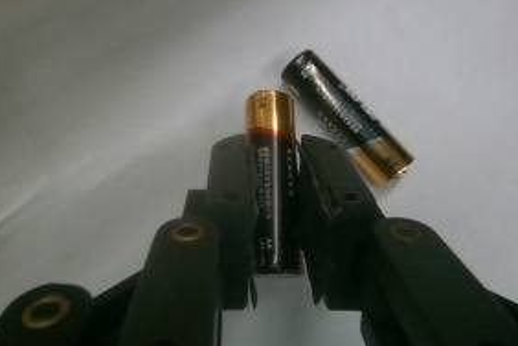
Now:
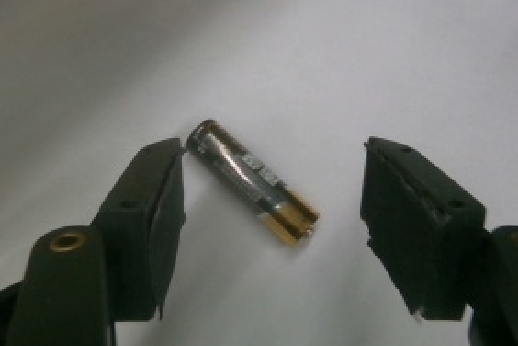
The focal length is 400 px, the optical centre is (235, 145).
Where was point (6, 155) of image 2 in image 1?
[99, 58]
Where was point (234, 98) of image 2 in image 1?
[328, 36]
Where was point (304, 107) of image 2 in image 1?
[398, 55]
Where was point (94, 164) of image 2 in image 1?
[186, 79]
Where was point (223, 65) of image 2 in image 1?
[318, 3]
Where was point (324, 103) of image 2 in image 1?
[419, 54]
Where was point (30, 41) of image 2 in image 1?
out of view
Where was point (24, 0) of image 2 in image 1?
out of view
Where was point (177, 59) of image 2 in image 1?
out of view
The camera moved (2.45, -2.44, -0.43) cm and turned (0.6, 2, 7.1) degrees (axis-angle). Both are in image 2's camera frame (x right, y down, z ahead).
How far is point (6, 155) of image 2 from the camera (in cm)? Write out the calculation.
Match in image 1: (99, 58)
Lens distortion: small
Corrected for the turn = (99, 58) rotated by (-0.6, -2, -7.1) degrees = (74, 80)
Parallax in y = 80 - 155 = -75 px
Pixels from centre = 80 - 145 = -65 px
Depth = (focal length * move down - pixels from centre * move ahead) / parallax = (400 * (-2.44) - (-65) * (-0.43)) / (-75) = (-976 - 27.95) / (-75) = -1003.95 / (-75) = 13.4 cm
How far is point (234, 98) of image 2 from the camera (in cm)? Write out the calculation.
Match in image 1: (328, 36)
Lens distortion: small
Corrected for the turn = (328, 36) rotated by (-0.6, -2, -7.1) degrees = (299, 32)
Parallax in y = 32 - 98 = -66 px
Pixels from centre = 32 - 145 = -113 px
Depth = (focal length * move down - pixels from centre * move ahead) / parallax = (400 * (-2.44) - (-113) * (-0.43)) / (-66) = (-976 - 48.59) / (-66) = -1024.59 / (-66) = 15.5 cm
